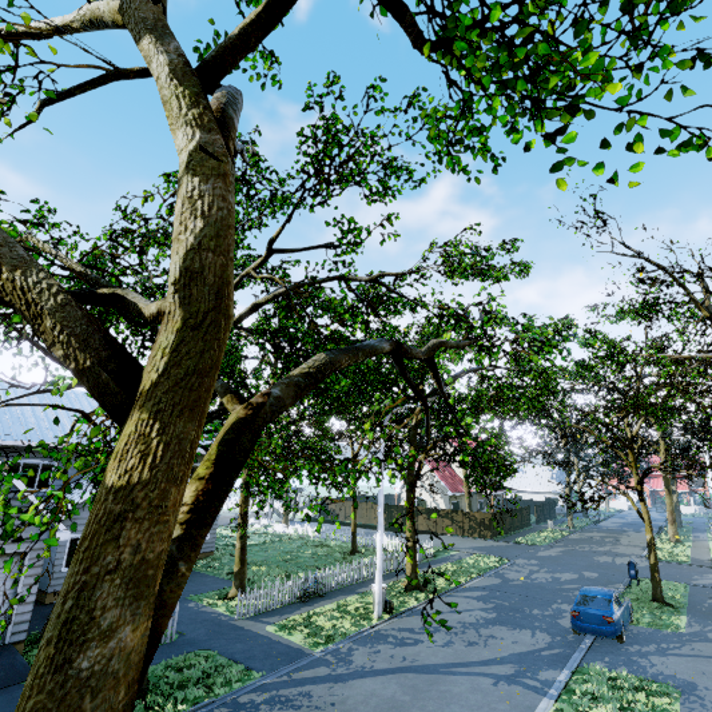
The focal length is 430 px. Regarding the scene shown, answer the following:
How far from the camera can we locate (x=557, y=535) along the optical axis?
41403 millimetres

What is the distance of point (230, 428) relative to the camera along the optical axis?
3001mm

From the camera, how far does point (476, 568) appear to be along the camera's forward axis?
27200 millimetres

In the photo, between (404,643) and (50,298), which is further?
(404,643)

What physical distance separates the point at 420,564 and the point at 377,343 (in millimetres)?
26787

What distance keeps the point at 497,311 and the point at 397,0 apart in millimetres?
5353

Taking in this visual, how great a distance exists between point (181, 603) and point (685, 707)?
17782 millimetres

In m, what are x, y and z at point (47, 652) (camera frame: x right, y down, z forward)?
(-1.28, 1.23, 1.93)

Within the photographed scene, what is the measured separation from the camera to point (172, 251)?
8.82ft

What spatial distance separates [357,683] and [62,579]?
13711 mm

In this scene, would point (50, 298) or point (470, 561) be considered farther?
point (470, 561)

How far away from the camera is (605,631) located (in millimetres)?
15324

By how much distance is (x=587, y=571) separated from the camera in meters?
27.0

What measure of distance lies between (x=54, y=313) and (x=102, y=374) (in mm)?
458

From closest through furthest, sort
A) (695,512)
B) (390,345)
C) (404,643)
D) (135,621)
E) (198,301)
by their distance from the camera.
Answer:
(135,621) → (198,301) → (390,345) → (404,643) → (695,512)

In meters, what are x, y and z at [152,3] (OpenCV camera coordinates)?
(-1.62, -2.84, 3.38)

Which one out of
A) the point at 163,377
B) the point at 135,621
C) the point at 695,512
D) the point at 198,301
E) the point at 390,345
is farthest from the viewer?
the point at 695,512

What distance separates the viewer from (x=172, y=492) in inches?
88.8

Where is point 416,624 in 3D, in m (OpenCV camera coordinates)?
(2.44, 10.62, 17.46)

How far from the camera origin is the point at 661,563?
29.8 metres

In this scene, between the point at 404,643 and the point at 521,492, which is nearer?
the point at 404,643

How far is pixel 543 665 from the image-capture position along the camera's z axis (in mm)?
13929

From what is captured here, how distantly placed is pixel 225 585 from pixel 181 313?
2278 centimetres
